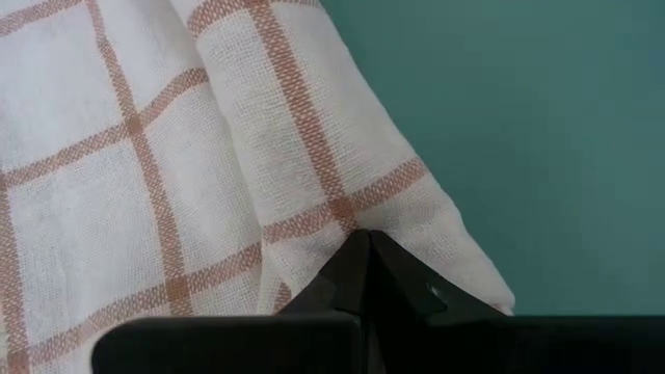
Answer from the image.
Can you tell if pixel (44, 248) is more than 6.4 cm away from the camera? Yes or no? yes
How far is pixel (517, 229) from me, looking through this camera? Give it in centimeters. approx. 12.1 cm
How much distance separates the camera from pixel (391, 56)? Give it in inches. approx. 5.0 in
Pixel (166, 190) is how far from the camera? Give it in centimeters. approx. 12.8 cm
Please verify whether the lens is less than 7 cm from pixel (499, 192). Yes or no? no
